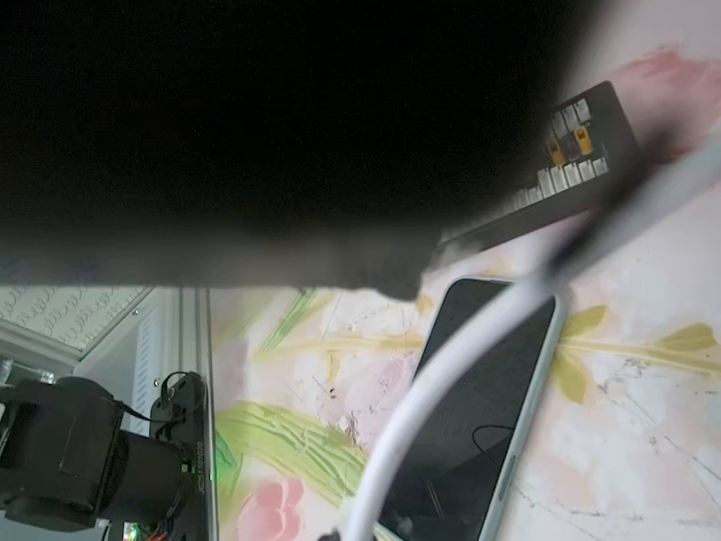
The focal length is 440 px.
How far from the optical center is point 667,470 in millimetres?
187

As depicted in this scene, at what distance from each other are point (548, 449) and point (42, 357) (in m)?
0.691

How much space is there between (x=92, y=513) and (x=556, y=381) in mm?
321

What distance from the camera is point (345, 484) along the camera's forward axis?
276mm

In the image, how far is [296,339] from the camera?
37.2 centimetres

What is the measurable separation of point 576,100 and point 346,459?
0.257 m

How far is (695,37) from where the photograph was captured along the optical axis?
10.97 inches

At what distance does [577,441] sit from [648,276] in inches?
3.39

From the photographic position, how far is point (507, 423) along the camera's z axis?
223 millimetres

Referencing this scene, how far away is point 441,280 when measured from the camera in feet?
1.007

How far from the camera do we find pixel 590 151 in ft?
0.864

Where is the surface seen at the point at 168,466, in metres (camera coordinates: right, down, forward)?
(-0.158, 0.150, 0.344)

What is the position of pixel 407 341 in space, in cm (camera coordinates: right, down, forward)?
(3.1, 4.6, 30.1)

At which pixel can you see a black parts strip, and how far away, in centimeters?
(576, 145), 27.0 centimeters

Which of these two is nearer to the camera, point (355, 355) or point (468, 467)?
point (468, 467)

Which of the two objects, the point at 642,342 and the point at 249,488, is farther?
the point at 249,488

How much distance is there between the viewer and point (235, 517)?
0.319 metres

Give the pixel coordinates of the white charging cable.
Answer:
(376,465)

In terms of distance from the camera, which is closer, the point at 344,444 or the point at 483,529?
the point at 483,529
